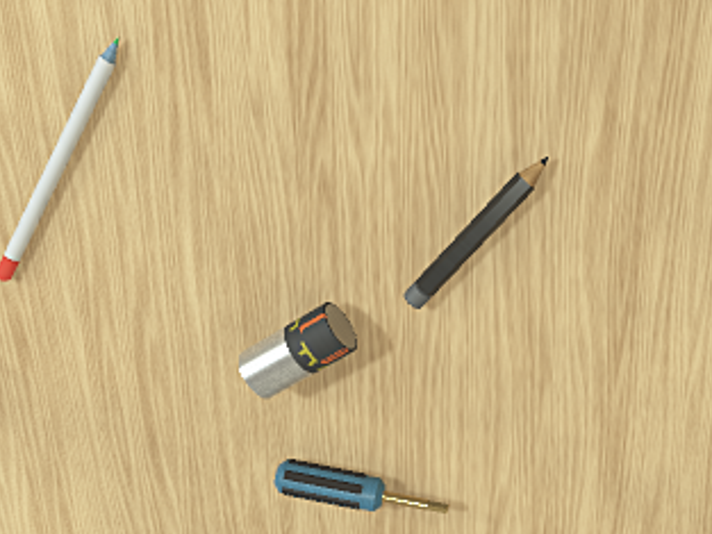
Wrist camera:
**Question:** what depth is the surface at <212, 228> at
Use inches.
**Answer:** roughly 16.8 inches

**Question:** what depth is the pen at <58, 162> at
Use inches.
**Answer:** roughly 16.8 inches

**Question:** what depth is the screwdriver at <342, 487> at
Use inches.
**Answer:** roughly 16.8 inches

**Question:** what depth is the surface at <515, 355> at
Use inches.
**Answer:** roughly 16.1 inches

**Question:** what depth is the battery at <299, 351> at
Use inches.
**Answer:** roughly 15.9 inches

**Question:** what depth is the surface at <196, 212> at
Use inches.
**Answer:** roughly 16.8 inches

